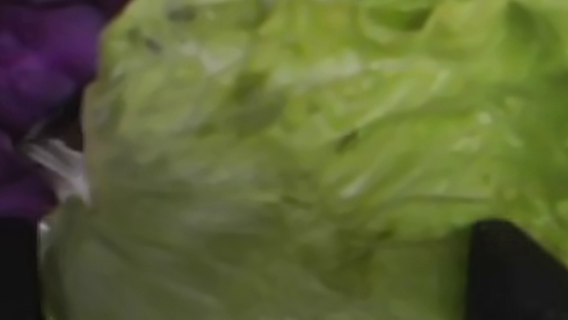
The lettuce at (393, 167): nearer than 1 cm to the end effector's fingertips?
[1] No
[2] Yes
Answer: [1] No
